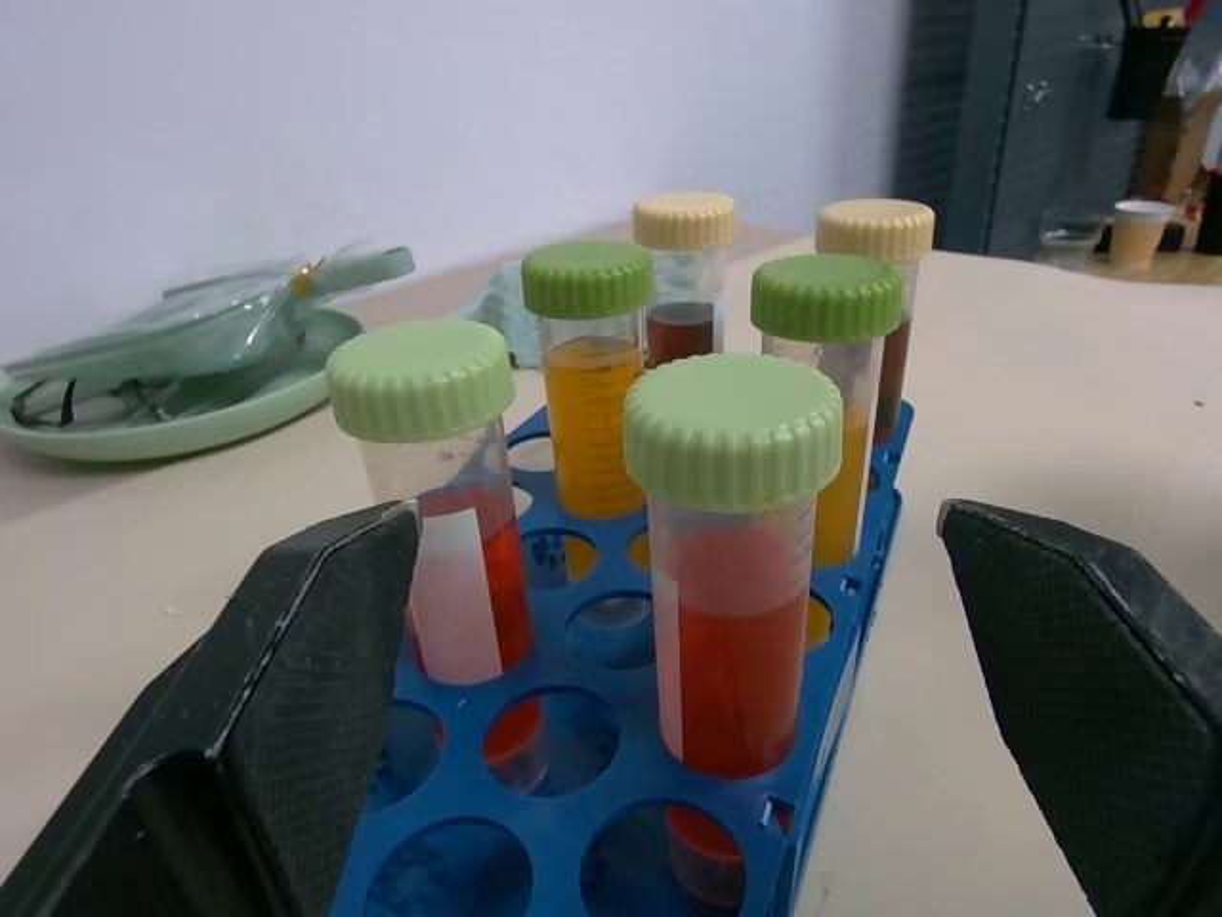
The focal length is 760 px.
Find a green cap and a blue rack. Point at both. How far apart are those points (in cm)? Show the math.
Green cap: pixel (728, 430), depth ≈ 11.1 cm
Blue rack: pixel (434, 791), depth ≈ 14.3 cm
Difference across the image ≈ 8.4 cm
Depth difference = 14.3 - 11.1 = 3.2 cm
Straight-line distance = √(difference across the image² + depth difference²) = √(8.4² + 3.2²) = 9.0 cm
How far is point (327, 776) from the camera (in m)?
0.07
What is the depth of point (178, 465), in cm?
36.8
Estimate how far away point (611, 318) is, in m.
0.20
